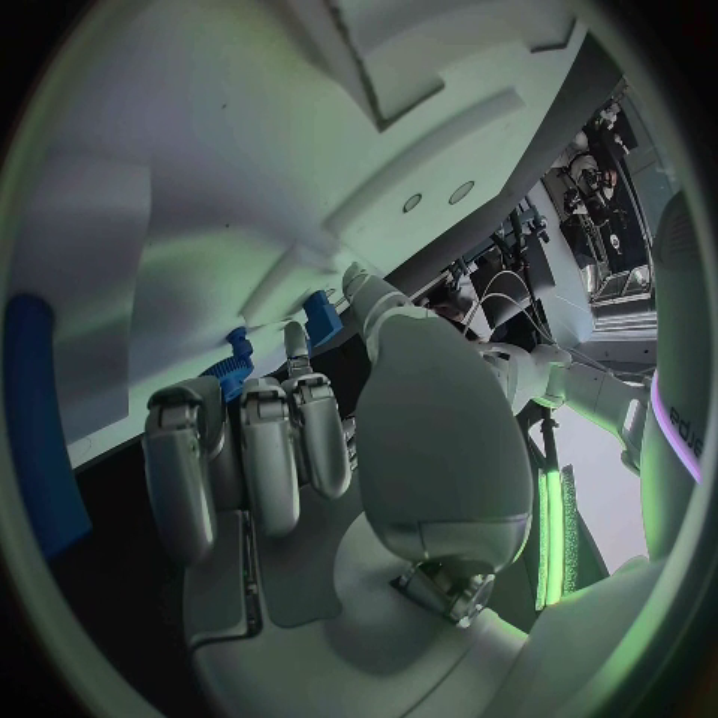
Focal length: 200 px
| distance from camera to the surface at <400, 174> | 77 mm |
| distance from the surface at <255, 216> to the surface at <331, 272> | 73 mm |
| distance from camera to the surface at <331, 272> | 131 mm |
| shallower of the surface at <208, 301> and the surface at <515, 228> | The surface at <208, 301> |
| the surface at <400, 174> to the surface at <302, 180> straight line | 46 mm |
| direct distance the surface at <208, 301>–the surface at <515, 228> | 892 mm |
